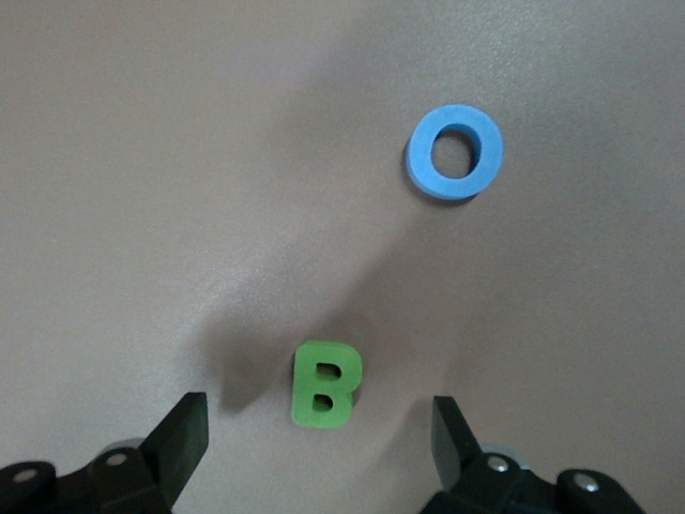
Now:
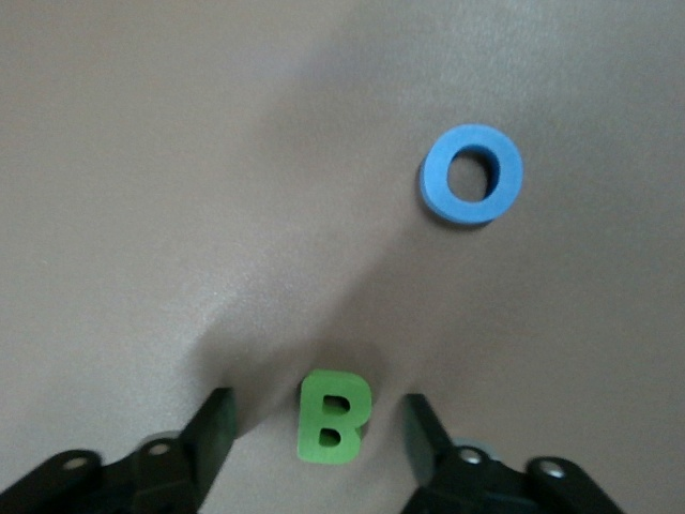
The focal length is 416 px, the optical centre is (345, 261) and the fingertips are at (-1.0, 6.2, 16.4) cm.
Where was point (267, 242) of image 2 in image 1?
[271, 229]
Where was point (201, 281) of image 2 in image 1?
[209, 270]
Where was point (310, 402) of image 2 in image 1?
[304, 369]
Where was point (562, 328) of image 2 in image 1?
[543, 299]
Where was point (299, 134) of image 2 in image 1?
[304, 125]
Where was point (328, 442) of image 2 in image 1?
[321, 408]
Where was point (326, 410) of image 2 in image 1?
[319, 377]
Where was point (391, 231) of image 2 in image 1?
[380, 208]
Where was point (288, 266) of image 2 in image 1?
[291, 250]
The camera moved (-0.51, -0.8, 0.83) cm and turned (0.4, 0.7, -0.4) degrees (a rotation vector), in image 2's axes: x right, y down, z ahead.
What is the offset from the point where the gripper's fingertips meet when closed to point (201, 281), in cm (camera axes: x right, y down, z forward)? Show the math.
In image 1: (209, 270)
Lens distortion: small
Corrected for the turn = (209, 270) rotated by (-0.4, -0.7, 0.4) degrees = (203, 272)
Shift in y = 272 - 281 = -9 px, too small to triangulate
Depth ≈ 14.9 cm
Right of the camera = (x - centre x) · depth / focal length = (201 - 345) · 14.9 / 416 = -5.2 cm
Down from the camera = (y - centre y) · depth / focal length = (281 - 261) · 14.9 / 416 = 0.7 cm
From the fingertips = (right, down, depth) - fingertips = (-5.2, 0.7, 14.9) - (-1.0, 6.2, 16.4) = (-4.2, -5.5, -1.5) cm
Is that point where the fingertips would close? no
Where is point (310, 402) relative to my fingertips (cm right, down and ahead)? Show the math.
In image 1: (304, 369)
Lens distortion: small
Corrected for the turn = (304, 369) rotated by (-0.4, -0.7, 0.4) degrees = (298, 372)
Shift in y = 372 - 402 = -30 px
Pixels from centre = 372 - 261 = 111 px
Depth = (focal length · move down - pixels from centre · move ahead) / shift = (416 · (-0.8) - 111 · 0.83) / (-30) = (-332.8 - 92.13) / (-30) = -424.93 / (-30) = 14.2 cm
Right of the camera = (x - centre x) · depth / focal length = (310 - 345) · 14.2 / 416 = -1.2 cm
Down from the camera = (y - centre y) · depth / focal length = (402 - 261) · 14.2 / 416 = 4.8 cm
From the fingertips = (right, down, depth) - fingertips = (-1.2, 4.8, 14.2) - (-1.0, 6.2, 16.4) = (-0.2, -1.4, -2.2) cm
Is that point where the fingertips would close? maybe
